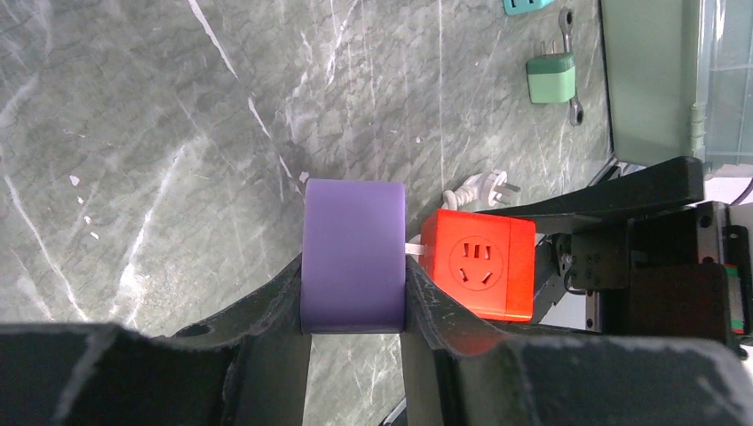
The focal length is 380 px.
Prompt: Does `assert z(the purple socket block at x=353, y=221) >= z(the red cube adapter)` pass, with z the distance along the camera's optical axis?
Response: No.

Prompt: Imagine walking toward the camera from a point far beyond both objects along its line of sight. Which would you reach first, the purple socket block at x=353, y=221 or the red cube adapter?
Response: The red cube adapter.

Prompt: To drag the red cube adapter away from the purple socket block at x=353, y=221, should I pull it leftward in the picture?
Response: No.

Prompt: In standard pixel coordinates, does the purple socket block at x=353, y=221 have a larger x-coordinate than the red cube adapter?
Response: No.

